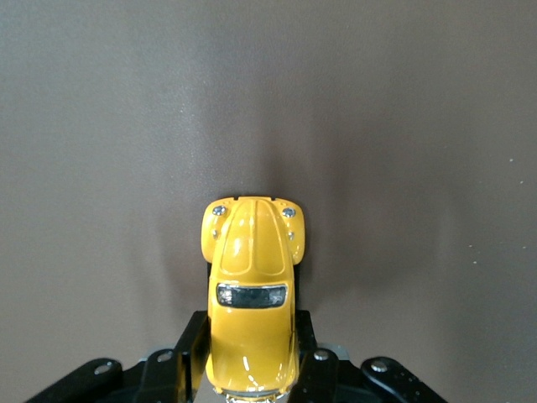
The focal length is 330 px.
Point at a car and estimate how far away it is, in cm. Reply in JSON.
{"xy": [254, 290], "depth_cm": 13.1}
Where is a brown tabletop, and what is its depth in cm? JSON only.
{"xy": [403, 126], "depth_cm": 15.1}
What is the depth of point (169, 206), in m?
0.158
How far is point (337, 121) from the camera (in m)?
0.150
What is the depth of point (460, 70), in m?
0.147
